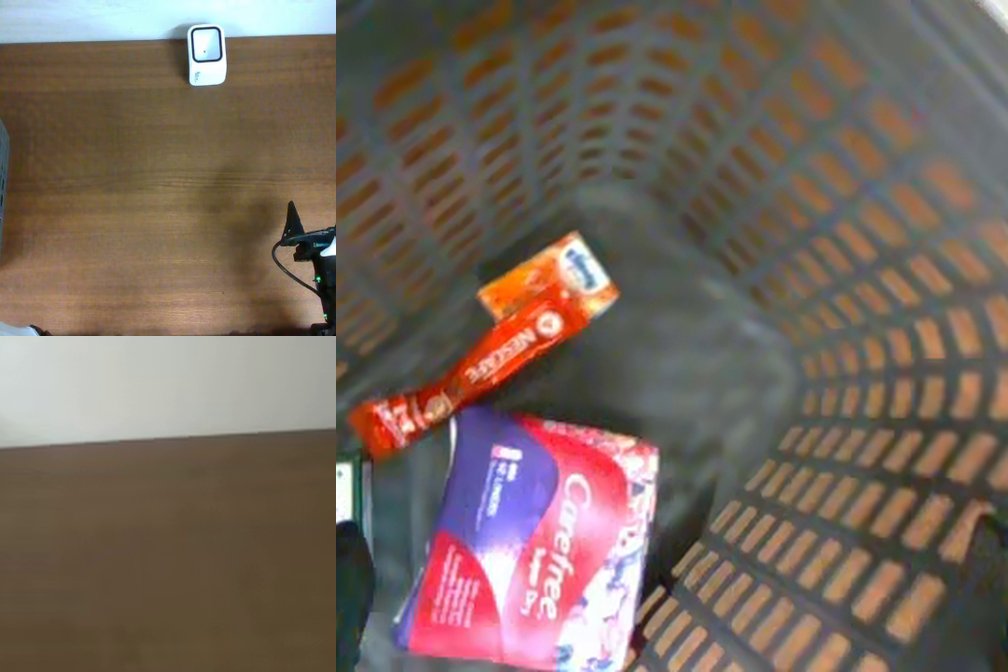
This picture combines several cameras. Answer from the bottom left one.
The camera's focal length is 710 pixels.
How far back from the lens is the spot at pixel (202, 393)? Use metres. It's about 0.629 metres away.
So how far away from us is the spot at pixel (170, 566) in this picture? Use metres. Somewhere near 0.452 metres.
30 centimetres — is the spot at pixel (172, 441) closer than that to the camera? No.
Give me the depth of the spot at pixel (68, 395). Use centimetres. Around 61.2 centimetres.
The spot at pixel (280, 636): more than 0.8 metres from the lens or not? No.
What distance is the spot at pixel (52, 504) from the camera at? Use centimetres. 52.6 centimetres.
